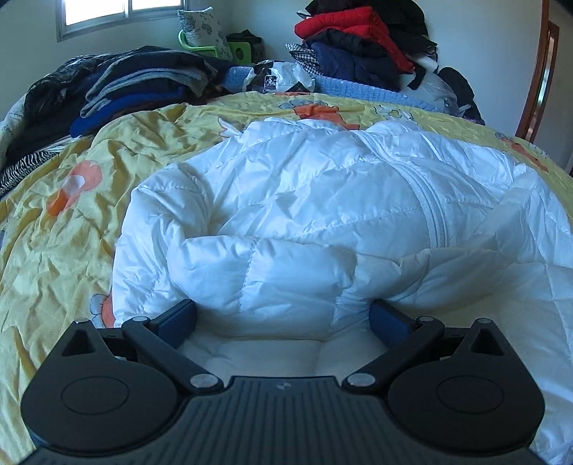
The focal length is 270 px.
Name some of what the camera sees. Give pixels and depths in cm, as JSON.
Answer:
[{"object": "yellow bedspread", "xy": [71, 222], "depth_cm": 19.9}, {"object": "red garment", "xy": [350, 25], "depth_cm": 104.2}, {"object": "white quilted jacket", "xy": [321, 222], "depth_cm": 14.7}]

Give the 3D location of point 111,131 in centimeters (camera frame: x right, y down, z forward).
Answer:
(-24.4, -15.0, 29.9)

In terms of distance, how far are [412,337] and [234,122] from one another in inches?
15.25

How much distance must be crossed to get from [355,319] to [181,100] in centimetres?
46.9

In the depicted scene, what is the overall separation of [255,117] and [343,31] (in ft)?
3.84

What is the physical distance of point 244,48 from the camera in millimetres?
1706

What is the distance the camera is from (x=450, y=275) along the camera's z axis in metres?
0.13

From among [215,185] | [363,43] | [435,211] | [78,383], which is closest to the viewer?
[78,383]

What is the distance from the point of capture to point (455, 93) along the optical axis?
1273 millimetres

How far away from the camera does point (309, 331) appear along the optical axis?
128mm

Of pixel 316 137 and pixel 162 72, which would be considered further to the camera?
pixel 162 72

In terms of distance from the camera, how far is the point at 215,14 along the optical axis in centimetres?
143.7

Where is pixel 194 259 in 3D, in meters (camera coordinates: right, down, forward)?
(-0.043, 0.011, 0.124)

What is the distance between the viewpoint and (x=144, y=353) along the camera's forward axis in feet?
0.23

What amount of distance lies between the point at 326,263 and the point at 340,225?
3.1 cm

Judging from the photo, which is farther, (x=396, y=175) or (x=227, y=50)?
(x=227, y=50)

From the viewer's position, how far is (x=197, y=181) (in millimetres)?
183

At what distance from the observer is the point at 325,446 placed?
0.126 feet
